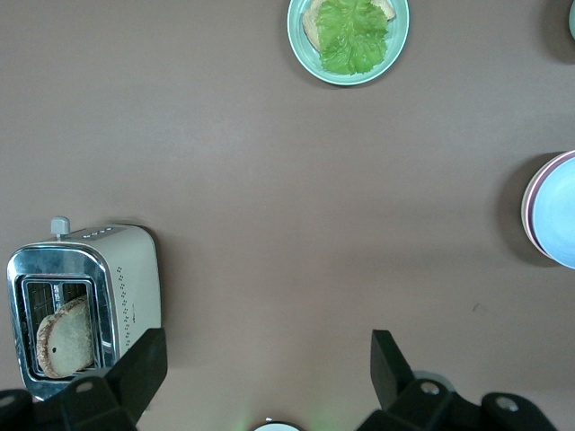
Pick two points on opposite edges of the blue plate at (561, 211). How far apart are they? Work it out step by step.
Actual size ~ 14.8 cm
Edge pixels: (553, 171), (553, 259)
Size in the image = 259 - 171 = 88 px
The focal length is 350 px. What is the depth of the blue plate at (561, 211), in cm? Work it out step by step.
Distance = focal length * actual size / size in the image = 350 * 14.8 / 88 = 58.9 cm
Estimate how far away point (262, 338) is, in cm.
68.5
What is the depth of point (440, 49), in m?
0.591
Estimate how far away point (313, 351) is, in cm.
68.6
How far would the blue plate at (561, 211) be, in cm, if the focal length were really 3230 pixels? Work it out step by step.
Distance = focal length * actual size / size in the image = 3230 * 14.8 / 88 = 543.2 cm
